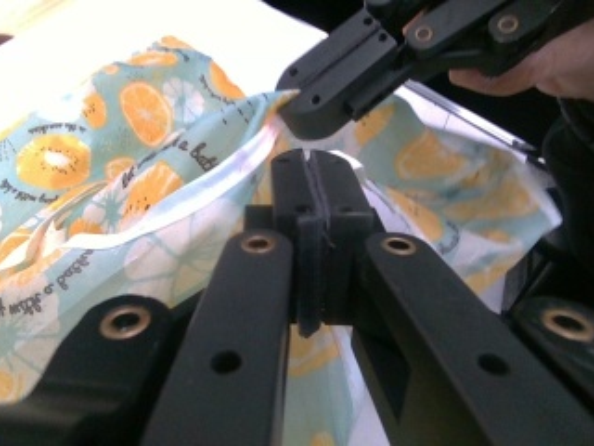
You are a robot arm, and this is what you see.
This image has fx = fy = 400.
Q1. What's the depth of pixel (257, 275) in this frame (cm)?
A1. 6.8

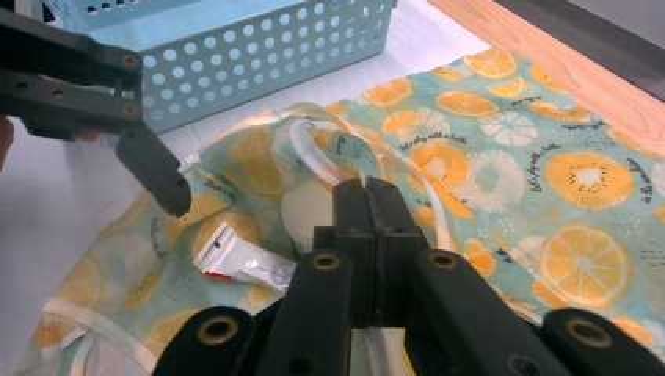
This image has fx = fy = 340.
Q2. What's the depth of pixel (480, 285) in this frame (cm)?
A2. 6.6

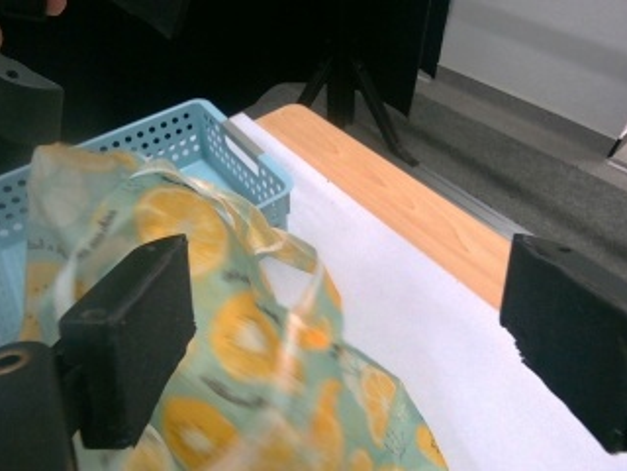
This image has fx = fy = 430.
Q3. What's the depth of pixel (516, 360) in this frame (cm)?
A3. 37.1

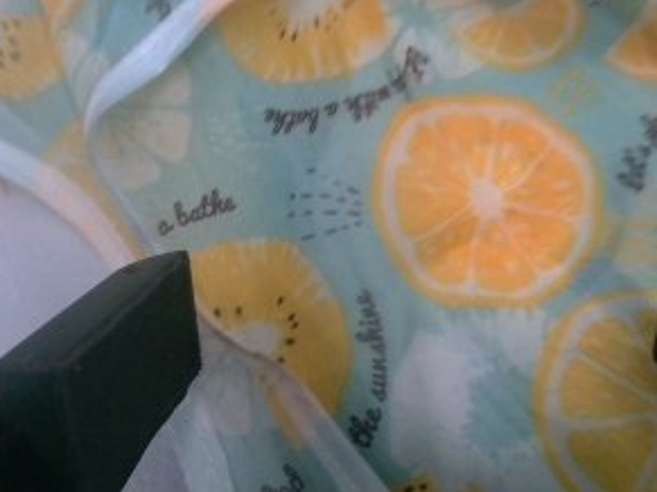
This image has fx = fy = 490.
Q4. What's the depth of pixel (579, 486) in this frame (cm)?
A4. 9.3

